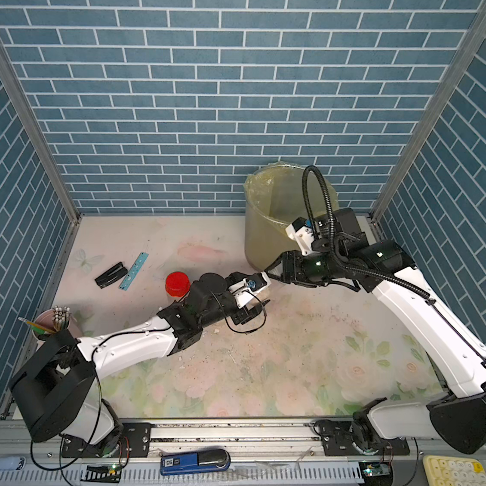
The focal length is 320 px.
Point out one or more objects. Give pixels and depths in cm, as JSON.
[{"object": "black stapler", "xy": [116, 272], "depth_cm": 103.4}, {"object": "teal ruler", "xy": [135, 269], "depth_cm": 107.4}]
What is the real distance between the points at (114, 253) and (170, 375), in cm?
47.7
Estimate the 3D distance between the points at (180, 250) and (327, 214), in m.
0.655
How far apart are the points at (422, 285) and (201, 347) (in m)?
0.598
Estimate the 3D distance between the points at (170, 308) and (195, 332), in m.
0.074
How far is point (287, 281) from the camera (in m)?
0.651
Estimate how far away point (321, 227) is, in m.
0.590
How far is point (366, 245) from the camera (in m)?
0.566
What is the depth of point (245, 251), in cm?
111.5
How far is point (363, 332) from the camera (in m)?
0.941
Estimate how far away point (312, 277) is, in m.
0.635
